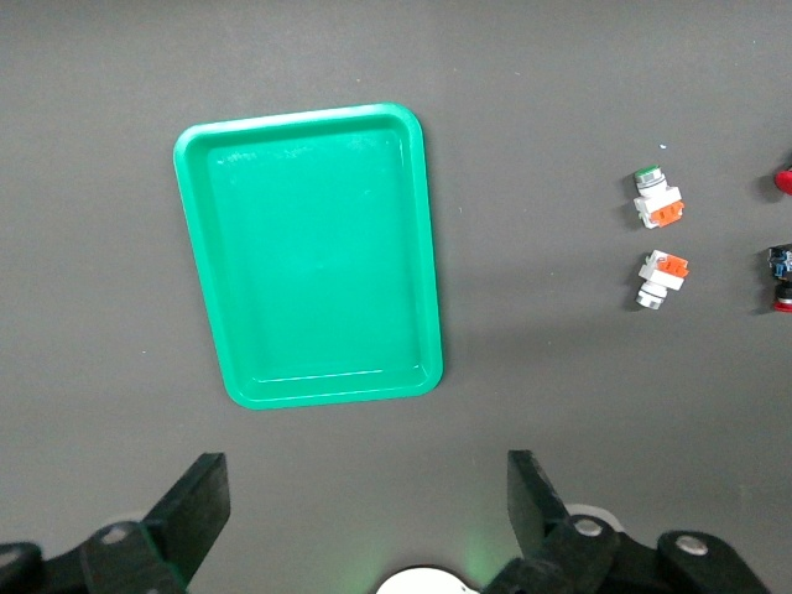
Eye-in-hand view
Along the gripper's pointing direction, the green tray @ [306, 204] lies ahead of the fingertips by thirty-nine centimetres.
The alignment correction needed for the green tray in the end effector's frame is ten centimetres to the left and fourteen centimetres up.
